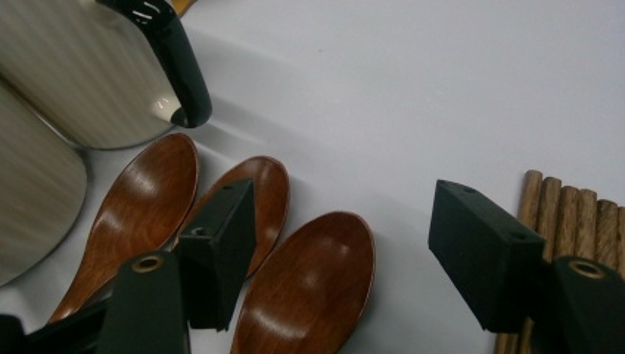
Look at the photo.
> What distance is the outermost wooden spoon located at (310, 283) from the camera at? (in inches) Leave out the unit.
4.8
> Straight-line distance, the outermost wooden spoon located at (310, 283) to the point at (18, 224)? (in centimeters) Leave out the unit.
11.6
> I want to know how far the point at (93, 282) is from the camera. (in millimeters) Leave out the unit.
127
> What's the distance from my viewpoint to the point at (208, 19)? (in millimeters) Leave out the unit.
240
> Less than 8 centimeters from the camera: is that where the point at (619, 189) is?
No.
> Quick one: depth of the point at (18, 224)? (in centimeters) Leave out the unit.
12.4
